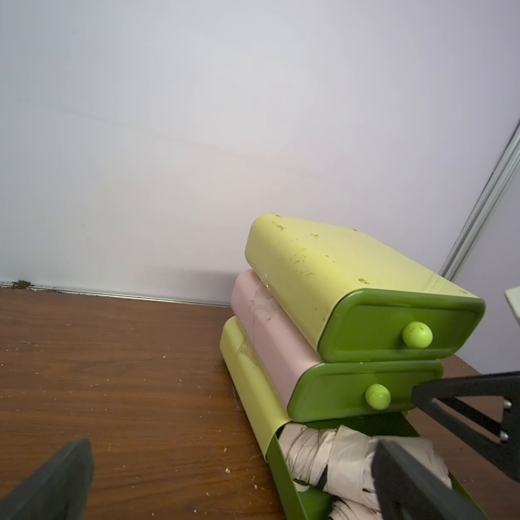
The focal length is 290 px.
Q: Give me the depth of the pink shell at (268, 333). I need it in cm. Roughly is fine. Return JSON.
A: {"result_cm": 32}
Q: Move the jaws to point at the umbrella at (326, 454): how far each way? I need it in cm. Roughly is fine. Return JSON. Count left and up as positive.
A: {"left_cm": -10, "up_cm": -18}
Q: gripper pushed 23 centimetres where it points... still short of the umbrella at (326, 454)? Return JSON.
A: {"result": false}
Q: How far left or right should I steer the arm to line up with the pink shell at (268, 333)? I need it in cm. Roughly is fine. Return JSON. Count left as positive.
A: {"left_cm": -5}
